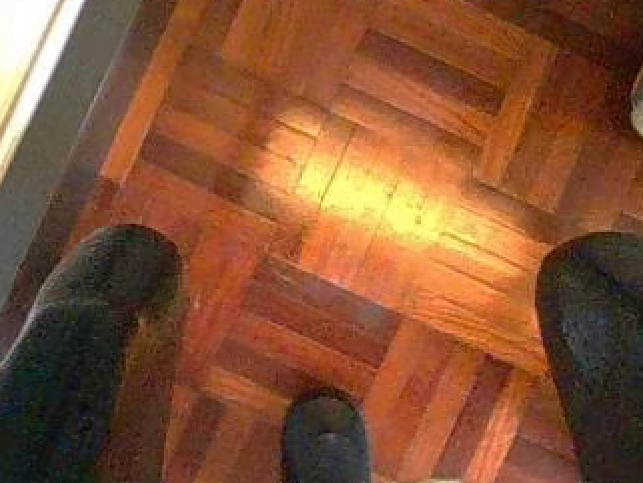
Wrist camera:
Query: Where in the image can you see the parquet floor?
Result: 400,128
Query: How far is the spot at 362,48 to the spot at 356,366 (centimetres)?
Result: 25.8 centimetres
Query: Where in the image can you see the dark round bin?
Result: can't see any dark round bin
Query: closer one? the spot at 630,348 / the spot at 358,334
Result: the spot at 630,348
